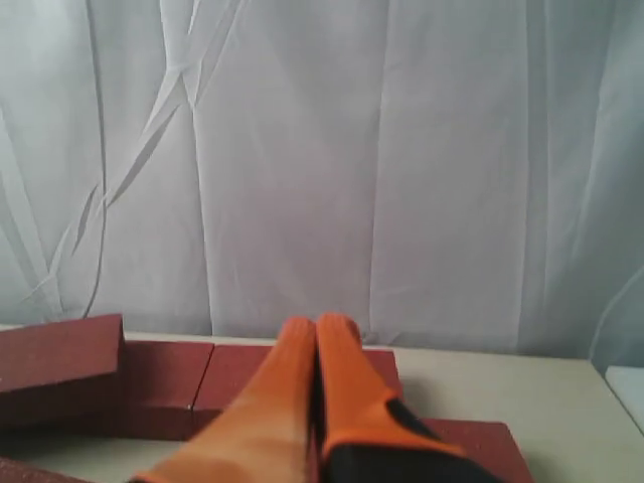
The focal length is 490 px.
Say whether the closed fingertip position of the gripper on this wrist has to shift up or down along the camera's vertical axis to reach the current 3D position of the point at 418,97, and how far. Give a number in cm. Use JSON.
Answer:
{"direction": "up", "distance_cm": 18.7}

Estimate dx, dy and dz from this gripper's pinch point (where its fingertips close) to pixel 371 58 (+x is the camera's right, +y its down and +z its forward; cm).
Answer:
(6.4, -23.1, 49.3)

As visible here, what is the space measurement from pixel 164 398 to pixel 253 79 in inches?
15.70

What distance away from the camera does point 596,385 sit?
2.253ft

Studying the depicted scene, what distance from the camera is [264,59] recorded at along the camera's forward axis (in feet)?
2.045

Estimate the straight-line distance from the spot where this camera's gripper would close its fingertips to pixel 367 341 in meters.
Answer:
0.686

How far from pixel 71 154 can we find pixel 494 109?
0.570 metres

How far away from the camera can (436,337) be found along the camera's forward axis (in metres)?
0.771

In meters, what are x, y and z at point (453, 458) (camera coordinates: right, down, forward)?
(0.017, 0.031, 0.064)

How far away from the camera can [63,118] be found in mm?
674

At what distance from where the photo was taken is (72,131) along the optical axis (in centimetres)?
68.0

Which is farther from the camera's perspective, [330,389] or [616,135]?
[616,135]

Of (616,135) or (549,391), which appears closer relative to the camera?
(616,135)

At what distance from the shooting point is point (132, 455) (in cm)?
55.5

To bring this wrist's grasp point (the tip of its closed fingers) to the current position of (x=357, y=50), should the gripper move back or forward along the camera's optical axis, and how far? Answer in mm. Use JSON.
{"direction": "forward", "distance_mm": 491}

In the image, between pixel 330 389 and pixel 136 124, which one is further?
pixel 136 124

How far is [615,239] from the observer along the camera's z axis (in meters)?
0.687

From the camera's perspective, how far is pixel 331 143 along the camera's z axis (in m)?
0.659

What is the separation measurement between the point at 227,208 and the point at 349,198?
6.88 inches

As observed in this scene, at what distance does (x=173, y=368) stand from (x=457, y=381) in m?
0.378

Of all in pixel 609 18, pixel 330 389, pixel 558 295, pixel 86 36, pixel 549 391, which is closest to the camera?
pixel 330 389

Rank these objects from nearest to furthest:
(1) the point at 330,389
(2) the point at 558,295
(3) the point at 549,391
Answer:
(1) the point at 330,389, (3) the point at 549,391, (2) the point at 558,295

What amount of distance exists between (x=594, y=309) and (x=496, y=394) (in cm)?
20.6

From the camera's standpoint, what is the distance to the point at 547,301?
73.2 centimetres

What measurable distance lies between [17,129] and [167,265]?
27.4cm

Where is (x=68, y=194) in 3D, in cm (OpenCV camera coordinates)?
(-36.2, -3.6, 72.0)

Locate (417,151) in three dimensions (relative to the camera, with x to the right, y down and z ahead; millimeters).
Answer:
(128, -91, 655)
